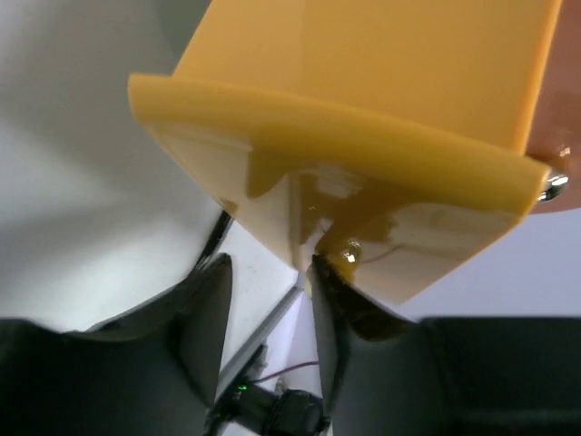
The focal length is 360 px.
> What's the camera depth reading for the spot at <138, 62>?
20 cm
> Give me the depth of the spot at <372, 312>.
9 cm
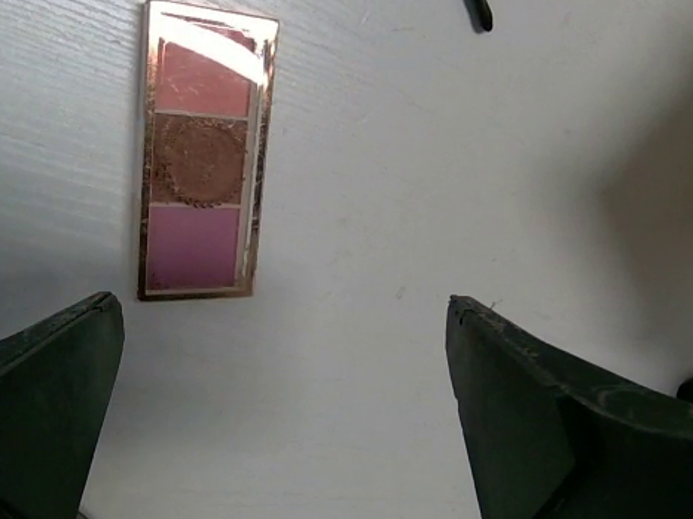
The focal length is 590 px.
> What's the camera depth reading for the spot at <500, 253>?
31 cm
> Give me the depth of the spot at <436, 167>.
27 cm
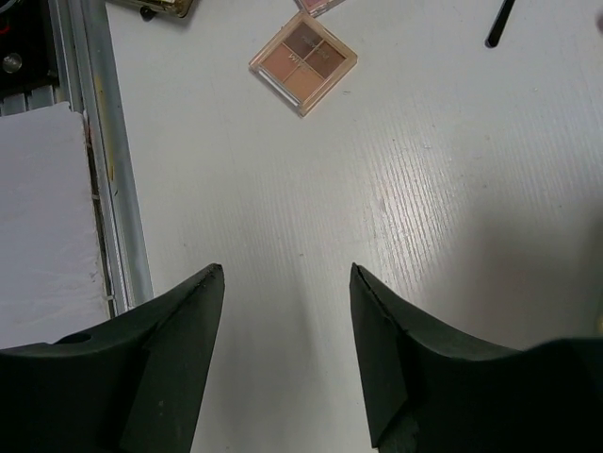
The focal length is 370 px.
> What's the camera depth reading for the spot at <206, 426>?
30 cm
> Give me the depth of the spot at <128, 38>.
35 cm
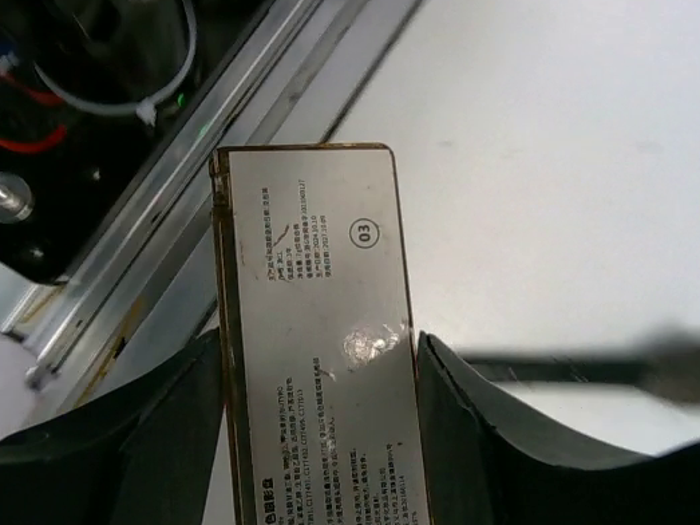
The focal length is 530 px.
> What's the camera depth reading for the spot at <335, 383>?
13 cm
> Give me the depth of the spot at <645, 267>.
26 cm
